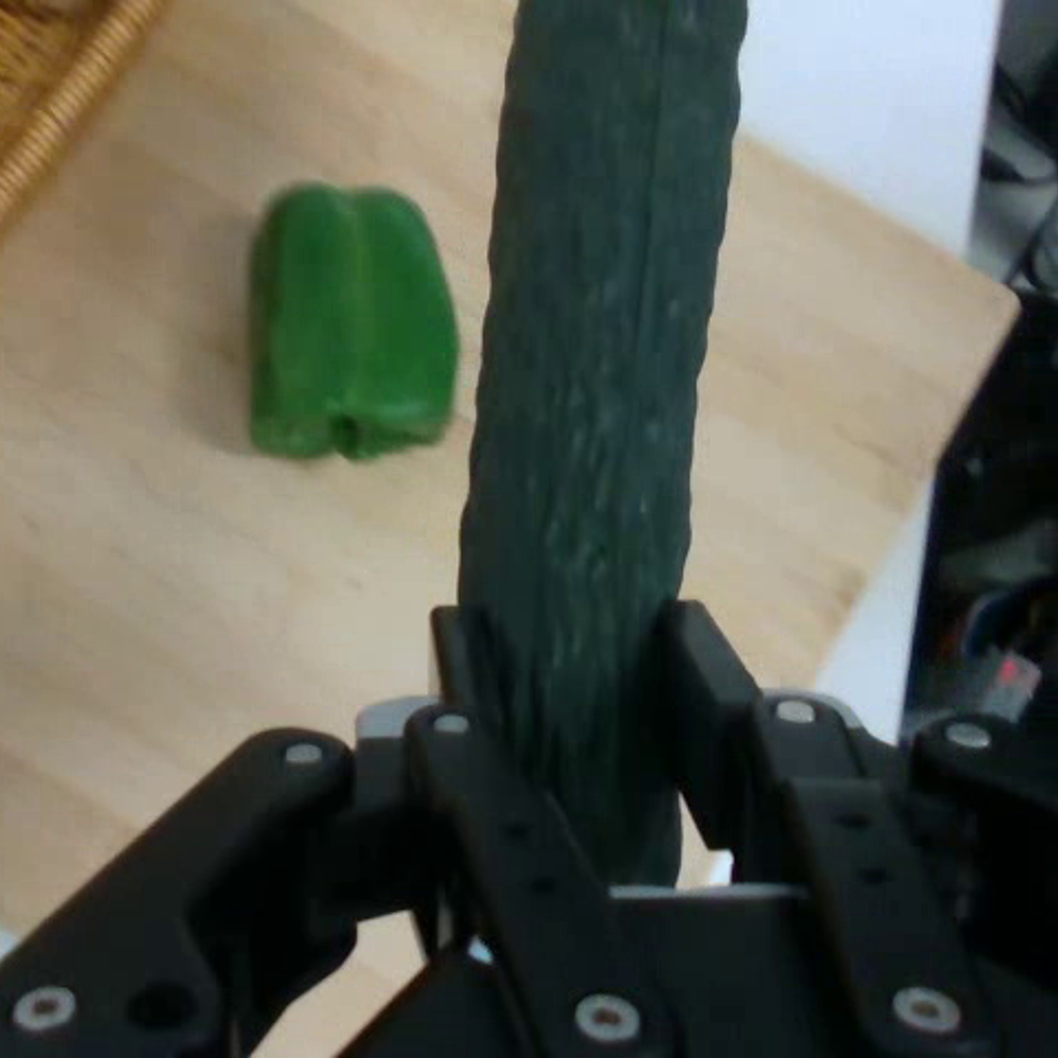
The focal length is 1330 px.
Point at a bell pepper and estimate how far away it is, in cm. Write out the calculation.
Pixel: (353, 340)
Edges: (354, 192), (354, 459)
Size in the image = 459 - 192 = 267 px
Actual size ≈ 8.0 cm
Distance from the camera = focal length · actual size / size in the image = 1330 · 8.0 / 267 = 39.9 cm
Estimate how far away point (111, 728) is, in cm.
42.3
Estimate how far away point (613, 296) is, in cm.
18.9
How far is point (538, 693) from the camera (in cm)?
18.7
